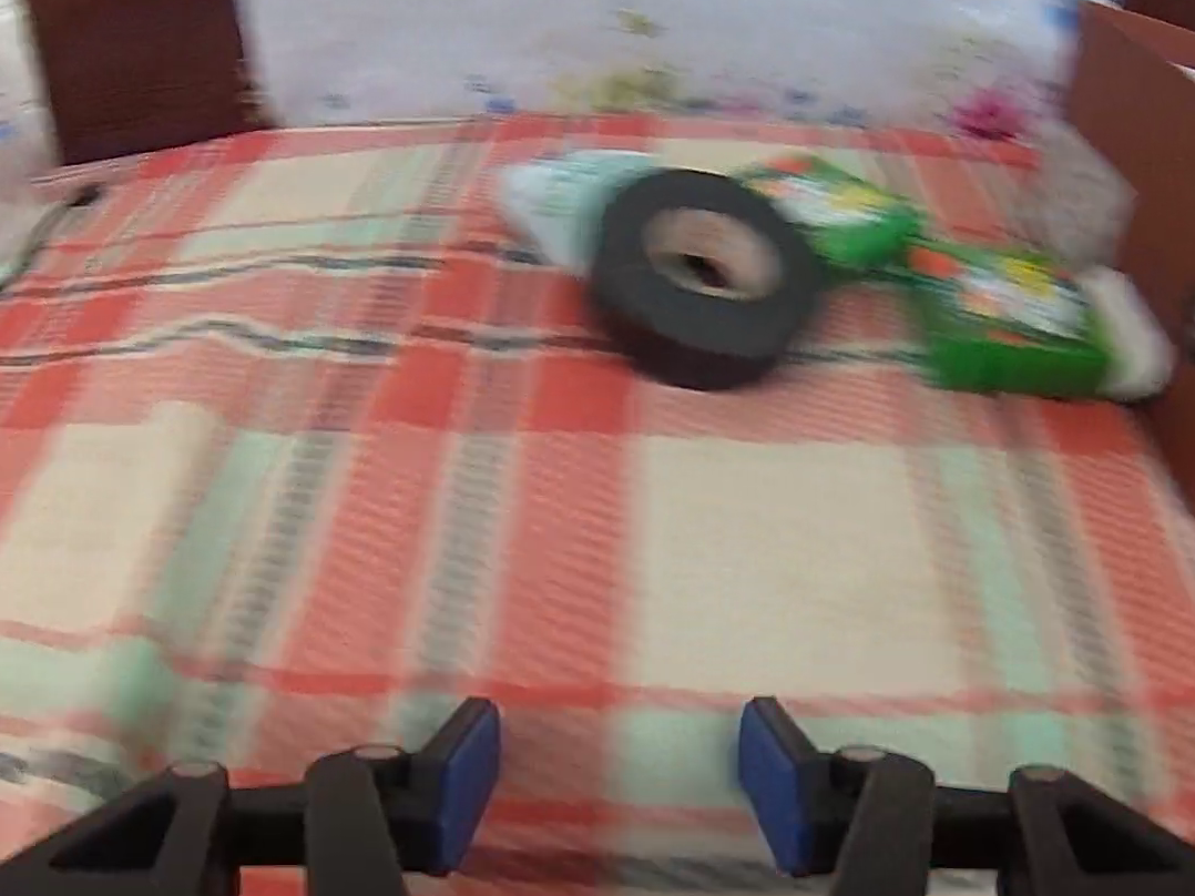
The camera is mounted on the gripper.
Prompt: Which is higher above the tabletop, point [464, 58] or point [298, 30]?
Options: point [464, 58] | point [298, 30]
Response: point [298, 30]

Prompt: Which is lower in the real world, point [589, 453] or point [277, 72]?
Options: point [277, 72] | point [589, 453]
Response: point [589, 453]

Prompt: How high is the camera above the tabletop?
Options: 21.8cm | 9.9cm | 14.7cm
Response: 14.7cm

